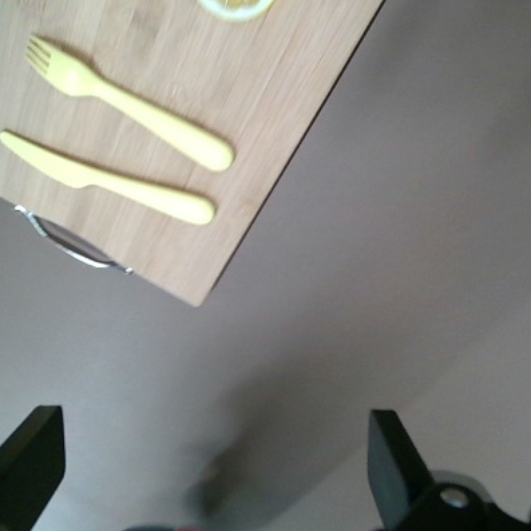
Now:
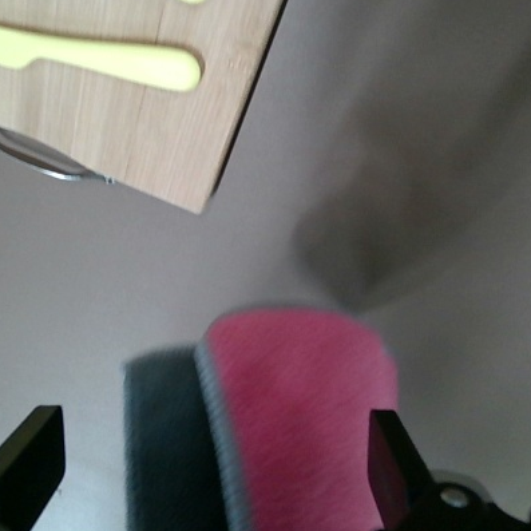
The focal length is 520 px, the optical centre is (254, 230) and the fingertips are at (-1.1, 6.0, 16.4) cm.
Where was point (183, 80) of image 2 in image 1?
[200, 217]
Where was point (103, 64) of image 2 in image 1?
[141, 197]
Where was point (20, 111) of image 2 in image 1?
[70, 215]
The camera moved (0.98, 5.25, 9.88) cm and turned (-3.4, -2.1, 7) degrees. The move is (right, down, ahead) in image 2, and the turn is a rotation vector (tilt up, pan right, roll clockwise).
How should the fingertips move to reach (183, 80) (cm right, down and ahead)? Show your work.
Same point in image 1: (200, 217)
Lens distortion: small
Corrected for the turn = (200, 217) rotated by (3.4, 2.1, -7) degrees = (216, 192)
Shift in y = 192 - 80 = 112 px
Pixels from centre = 192 - 230 = -38 px
Depth = (focal length * move down - pixels from centre * move ahead) / shift = (520 * 5.25 - (-38) * 9.88) / 112 = (2730 - (-375.44)) / 112 = 3105.44 / 112 = 27.7 cm
Right of the camera = (x - centre x) * depth / focal length = (183 - 254) * 27.7 / 520 = -3.8 cm
Down from the camera = (y - centre y) * depth / focal length = (80 - 230) * 27.7 / 520 = -8.0 cm
From the fingertips = (right, down, depth) - fingertips = (-3.8, -8.0, 27.7) - (-1.1, 6.0, 16.4) = (-2.7, -14.0, 11.3) cm
Between the fingers? no
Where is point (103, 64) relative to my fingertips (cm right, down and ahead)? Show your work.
Same point in image 1: (141, 197)
Lens distortion: small
Corrected for the turn = (141, 197) rotated by (3.4, 2.1, -7) degrees = (155, 179)
Shift in y = 179 - 64 = 115 px
Pixels from centre = 179 - 230 = -51 px
Depth = (focal length * move down - pixels from centre * move ahead) / shift = (520 * 5.25 - (-51) * 9.88) / 115 = (2730 - (-503.88)) / 115 = 3233.88 / 115 = 28.1 cm
Right of the camera = (x - centre x) * depth / focal length = (103 - 254) * 28.1 / 520 = -8.2 cm
Down from the camera = (y - centre y) * depth / focal length = (64 - 230) * 28.1 / 520 = -9.0 cm
From the fingertips = (right, down, depth) - fingertips = (-8.2, -9.0, 28.1) - (-1.1, 6.0, 16.4) = (-7.1, -15.0, 11.7) cm
Between the fingers? no
